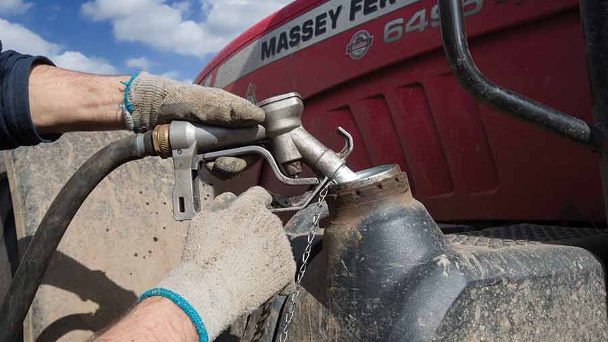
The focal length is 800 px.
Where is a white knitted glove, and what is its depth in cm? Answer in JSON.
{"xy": [189, 107], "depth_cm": 98.4}
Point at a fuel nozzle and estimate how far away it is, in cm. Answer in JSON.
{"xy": [247, 143], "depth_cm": 99.0}
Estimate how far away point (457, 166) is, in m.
1.140
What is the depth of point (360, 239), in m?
0.855
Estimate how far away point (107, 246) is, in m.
1.241
